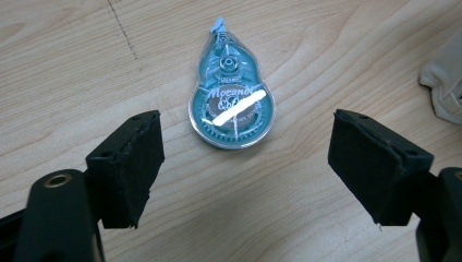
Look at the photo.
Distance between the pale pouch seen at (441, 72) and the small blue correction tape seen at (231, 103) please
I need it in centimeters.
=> 13.6 cm
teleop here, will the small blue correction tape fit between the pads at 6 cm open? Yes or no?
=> Yes
